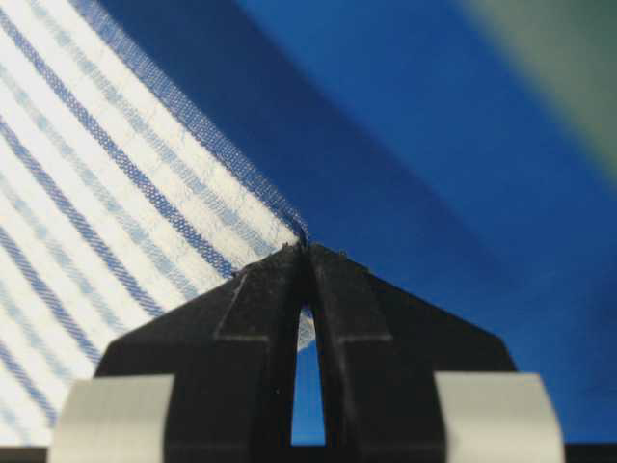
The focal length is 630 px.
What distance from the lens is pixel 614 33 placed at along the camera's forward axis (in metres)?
0.205
